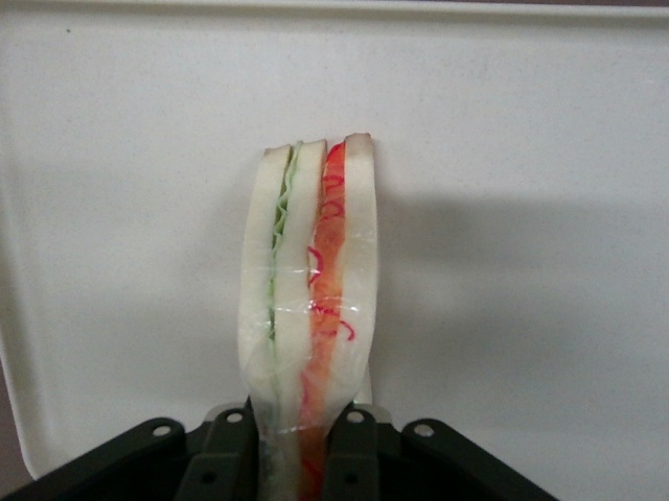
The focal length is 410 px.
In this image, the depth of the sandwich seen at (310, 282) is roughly 13.0 centimeters.
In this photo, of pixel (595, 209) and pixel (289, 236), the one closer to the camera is pixel (289, 236).
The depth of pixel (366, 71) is 17.1 centimeters.
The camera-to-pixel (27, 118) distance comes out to 18.6 centimeters.
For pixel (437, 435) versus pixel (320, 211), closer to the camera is pixel (437, 435).
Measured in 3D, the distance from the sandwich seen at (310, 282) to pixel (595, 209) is 13.7 centimeters.
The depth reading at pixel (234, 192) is 18.9 centimeters.
